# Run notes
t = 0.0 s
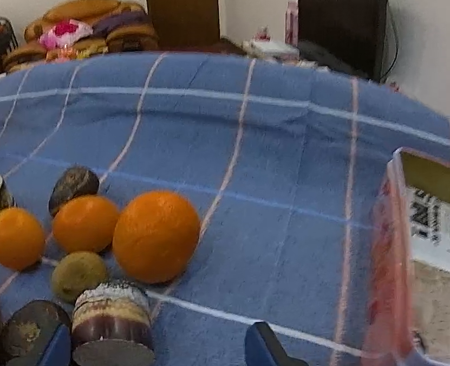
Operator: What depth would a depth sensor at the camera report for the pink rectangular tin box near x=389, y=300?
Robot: 124 mm
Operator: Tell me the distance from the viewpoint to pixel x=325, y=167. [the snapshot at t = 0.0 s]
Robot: 243 mm
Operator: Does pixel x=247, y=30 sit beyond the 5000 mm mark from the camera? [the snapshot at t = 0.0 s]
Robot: no
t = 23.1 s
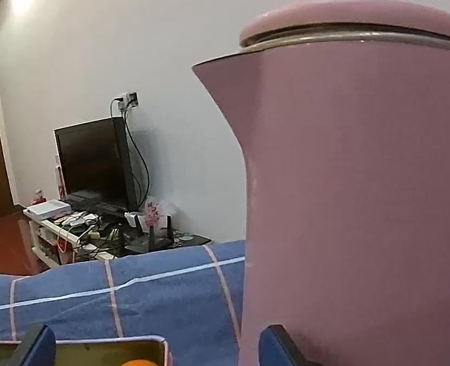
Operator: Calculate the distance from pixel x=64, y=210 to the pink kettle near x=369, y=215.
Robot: 2098 mm
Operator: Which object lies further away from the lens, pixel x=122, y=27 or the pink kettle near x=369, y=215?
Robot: pixel x=122, y=27
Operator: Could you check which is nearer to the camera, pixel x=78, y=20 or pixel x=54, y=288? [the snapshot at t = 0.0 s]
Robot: pixel x=54, y=288
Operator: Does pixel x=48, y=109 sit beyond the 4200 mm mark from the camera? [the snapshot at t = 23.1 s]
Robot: no
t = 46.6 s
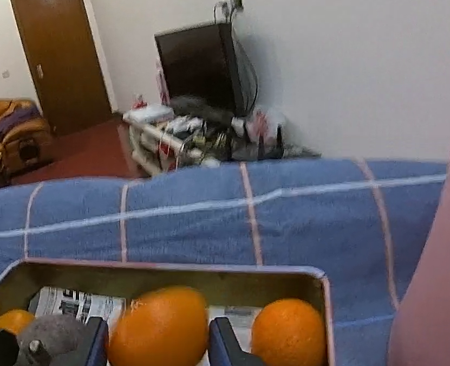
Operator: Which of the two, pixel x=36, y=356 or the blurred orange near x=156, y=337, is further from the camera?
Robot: pixel x=36, y=356
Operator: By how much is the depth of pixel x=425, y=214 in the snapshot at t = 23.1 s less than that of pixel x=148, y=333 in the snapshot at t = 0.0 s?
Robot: 33 mm
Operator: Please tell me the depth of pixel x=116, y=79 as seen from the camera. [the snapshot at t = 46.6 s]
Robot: 3732 mm
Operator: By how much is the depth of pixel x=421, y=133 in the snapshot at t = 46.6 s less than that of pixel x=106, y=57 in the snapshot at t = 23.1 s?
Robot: 805 mm
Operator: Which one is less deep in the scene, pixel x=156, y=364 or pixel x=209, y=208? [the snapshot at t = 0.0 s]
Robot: pixel x=156, y=364
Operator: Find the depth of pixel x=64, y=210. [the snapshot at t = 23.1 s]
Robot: 1910 mm
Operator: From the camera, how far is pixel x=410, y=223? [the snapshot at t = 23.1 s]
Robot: 88 mm
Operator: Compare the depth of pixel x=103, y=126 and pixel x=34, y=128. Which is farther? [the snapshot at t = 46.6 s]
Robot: pixel x=103, y=126
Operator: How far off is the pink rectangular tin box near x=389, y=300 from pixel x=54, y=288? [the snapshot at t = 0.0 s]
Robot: 157 mm
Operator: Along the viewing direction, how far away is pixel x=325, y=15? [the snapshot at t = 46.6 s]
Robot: 1035 mm
